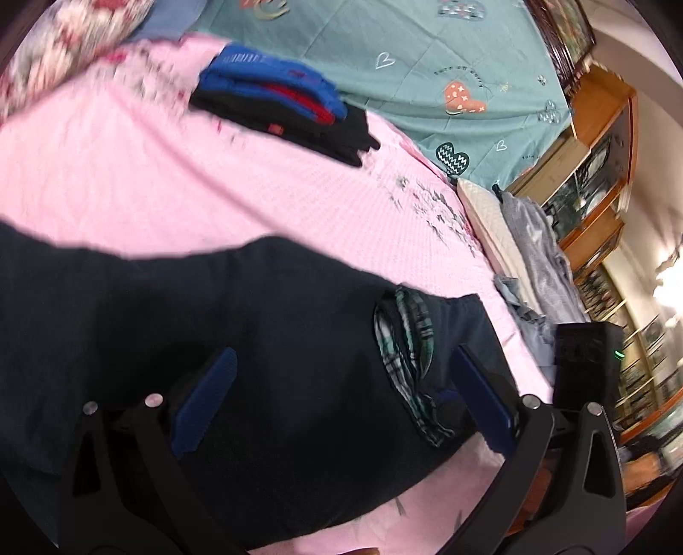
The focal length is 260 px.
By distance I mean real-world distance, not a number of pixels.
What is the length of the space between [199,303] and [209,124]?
0.778ft

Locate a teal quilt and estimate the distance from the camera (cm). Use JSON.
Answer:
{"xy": [427, 77], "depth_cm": 51.2}

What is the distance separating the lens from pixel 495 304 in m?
0.461

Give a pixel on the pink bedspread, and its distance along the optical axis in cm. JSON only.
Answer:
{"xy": [214, 188], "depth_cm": 20.3}

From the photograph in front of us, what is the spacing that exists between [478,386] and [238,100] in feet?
1.193

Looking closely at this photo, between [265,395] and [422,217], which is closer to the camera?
[265,395]

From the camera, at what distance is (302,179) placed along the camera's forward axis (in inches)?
11.55

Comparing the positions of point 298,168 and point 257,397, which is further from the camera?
point 298,168

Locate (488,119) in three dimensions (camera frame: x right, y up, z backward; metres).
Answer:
(0.481, 0.497, -0.653)

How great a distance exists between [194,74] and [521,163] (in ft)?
3.640

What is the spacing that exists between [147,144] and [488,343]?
1.330ft

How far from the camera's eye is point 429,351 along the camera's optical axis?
181 mm

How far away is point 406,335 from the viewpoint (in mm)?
187

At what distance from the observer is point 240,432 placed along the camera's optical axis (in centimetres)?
9.9

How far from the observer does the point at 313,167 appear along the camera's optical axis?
324 millimetres

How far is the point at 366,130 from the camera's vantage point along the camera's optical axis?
42.7cm

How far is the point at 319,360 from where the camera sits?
5.94 inches

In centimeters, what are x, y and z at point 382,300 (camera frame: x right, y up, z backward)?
(3.3, -2.3, -20.5)
